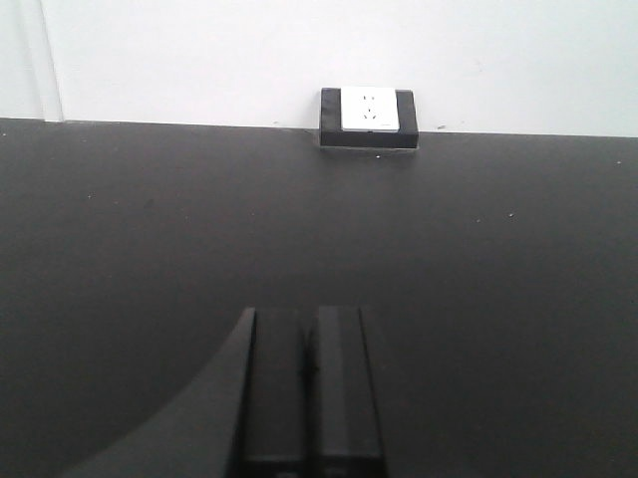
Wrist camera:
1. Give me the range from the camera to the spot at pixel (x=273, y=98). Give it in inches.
31.5 inches
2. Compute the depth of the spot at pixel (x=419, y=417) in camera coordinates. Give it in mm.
82 millimetres
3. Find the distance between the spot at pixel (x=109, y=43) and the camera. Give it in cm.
75.1 centimetres
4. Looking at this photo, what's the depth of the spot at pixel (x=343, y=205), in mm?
556 millimetres
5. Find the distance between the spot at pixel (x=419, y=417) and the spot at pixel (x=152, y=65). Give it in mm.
785 millimetres
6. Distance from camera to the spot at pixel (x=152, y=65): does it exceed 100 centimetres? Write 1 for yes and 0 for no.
0
